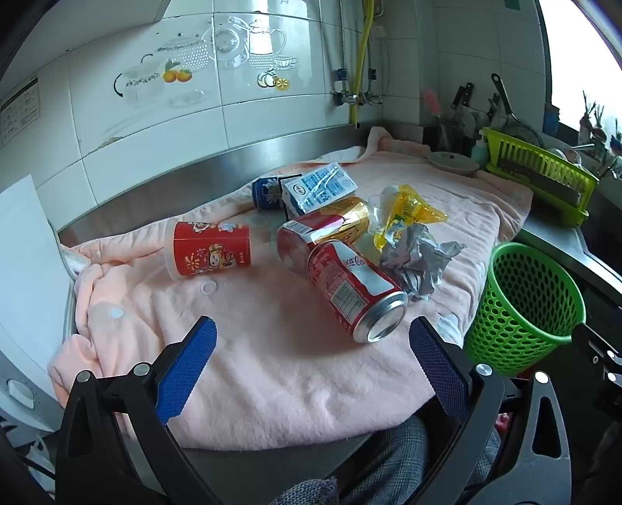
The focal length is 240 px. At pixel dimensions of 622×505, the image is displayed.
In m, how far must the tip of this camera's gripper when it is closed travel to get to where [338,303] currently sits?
0.090

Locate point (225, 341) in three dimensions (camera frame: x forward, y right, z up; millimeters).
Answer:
(230, -92, -96)

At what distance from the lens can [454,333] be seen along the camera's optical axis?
22.5 centimetres

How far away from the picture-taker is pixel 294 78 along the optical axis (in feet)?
1.687

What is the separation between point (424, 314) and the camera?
0.246 m

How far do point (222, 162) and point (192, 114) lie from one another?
13.4 centimetres

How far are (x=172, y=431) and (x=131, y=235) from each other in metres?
0.376

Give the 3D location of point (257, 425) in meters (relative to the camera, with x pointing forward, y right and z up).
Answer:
(0.145, -0.043, -0.135)

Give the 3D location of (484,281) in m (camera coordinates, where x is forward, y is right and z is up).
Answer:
(0.308, 0.271, -0.048)

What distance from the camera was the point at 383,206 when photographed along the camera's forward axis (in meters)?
0.358

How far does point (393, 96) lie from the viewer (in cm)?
73.9

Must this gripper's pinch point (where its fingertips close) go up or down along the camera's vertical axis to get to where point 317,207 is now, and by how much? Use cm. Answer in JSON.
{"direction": "up", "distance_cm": 10.0}

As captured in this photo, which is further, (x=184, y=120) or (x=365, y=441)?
(x=184, y=120)

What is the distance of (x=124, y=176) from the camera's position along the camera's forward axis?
0.351m

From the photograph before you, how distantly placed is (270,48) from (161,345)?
642mm

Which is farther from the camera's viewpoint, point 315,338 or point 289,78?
point 289,78

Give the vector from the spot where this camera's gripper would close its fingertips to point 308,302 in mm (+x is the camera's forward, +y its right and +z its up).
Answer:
(144, -5, -25)

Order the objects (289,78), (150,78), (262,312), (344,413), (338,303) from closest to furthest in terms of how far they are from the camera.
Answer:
(344,413)
(338,303)
(262,312)
(150,78)
(289,78)

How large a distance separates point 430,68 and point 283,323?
1.010 meters

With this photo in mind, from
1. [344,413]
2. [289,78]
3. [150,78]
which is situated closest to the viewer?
[344,413]

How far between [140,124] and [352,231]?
0.448m

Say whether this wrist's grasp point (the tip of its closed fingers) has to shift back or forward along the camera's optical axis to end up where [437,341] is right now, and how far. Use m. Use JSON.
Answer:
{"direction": "back", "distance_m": 0.049}

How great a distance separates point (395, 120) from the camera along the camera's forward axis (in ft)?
2.597

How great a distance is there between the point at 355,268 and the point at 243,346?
0.455 feet

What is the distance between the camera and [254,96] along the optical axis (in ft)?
1.550

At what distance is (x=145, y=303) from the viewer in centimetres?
27.1

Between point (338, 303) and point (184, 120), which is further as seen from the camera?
point (184, 120)
